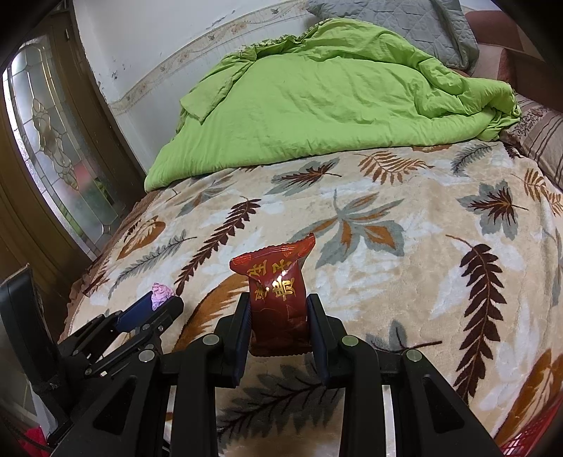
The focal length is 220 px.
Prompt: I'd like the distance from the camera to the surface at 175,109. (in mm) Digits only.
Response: 861

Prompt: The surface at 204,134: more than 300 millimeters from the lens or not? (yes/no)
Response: Yes.

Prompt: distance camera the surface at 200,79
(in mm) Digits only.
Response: 746

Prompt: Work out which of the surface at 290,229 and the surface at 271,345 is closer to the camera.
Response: surface at 271,345

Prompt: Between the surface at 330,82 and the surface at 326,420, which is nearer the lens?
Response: surface at 326,420

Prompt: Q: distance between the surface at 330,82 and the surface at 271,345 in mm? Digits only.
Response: 649

